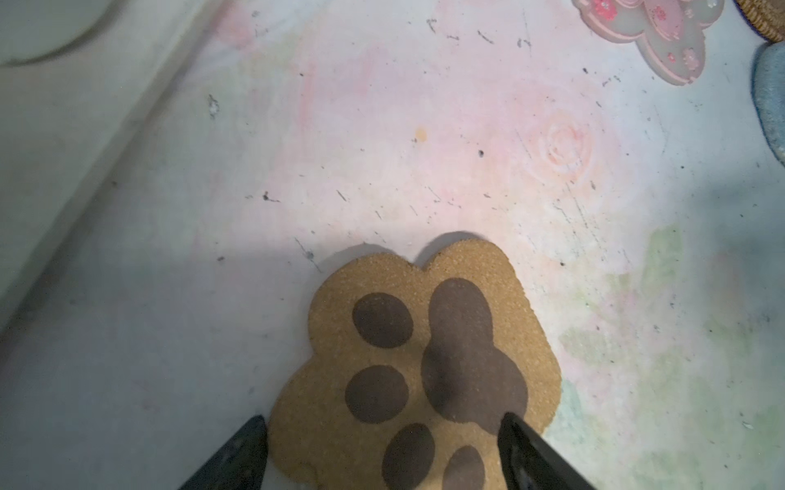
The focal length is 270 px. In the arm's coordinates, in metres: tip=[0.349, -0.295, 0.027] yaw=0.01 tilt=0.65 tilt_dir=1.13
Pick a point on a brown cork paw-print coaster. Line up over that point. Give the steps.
Brown cork paw-print coaster: pixel (425, 364)
Where the gripper would land: (378, 409)
Error right in the picture ≈ 0.019 m
Error up in the picture ≈ 0.014 m
Picture right, in the arm's axes = (cos(yaw), sin(yaw)) = (cos(0.01), sin(0.01)) = (1.000, 0.010)
Picture up, in the arm's axes = (-sin(yaw), cos(yaw)) = (-0.010, 1.000)
Move = error right × picture right + error up × picture up = 0.019 × (1.000, 0.010) + 0.014 × (-0.010, 1.000) = (0.019, 0.014) m
Target = tip + move = (0.349, -0.295) + (0.019, 0.014) = (0.368, -0.281) m
Length of the move = √(0.019² + 0.014²) = 0.024 m
Already lined up (within 0.02 m)? 0.024 ≥ 0.02, so no
